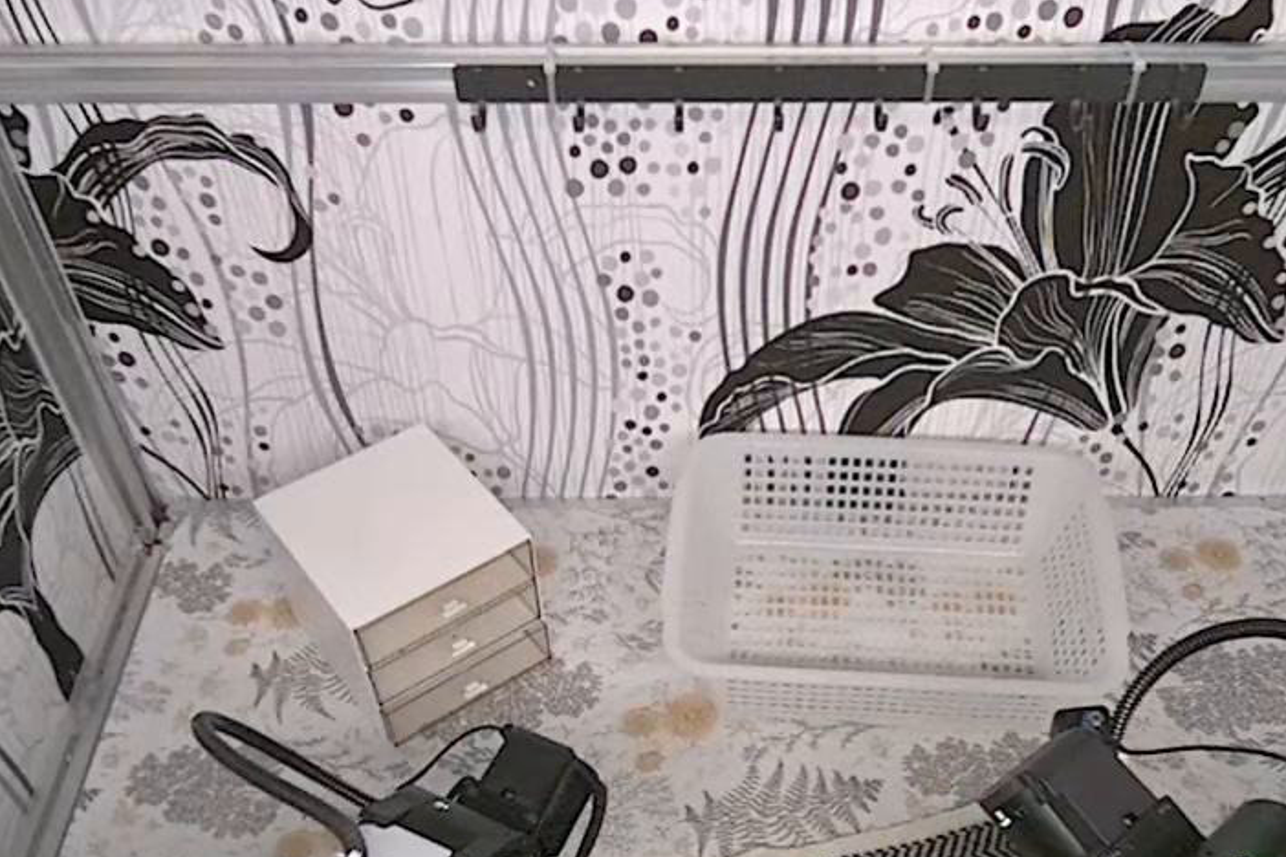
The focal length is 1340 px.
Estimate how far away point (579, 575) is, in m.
1.18
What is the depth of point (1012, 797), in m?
0.63
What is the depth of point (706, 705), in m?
1.07
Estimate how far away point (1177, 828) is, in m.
0.62
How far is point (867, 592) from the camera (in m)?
1.16
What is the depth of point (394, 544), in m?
1.01
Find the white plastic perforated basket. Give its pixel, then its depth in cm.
(817, 579), 116.8 cm
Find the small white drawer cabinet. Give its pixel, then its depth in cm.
(433, 594), 99.8 cm
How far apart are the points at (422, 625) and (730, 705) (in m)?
0.24
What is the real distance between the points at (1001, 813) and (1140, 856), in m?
0.07
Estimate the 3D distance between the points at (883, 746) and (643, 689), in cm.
20.3
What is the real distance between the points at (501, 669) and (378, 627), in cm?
13.7
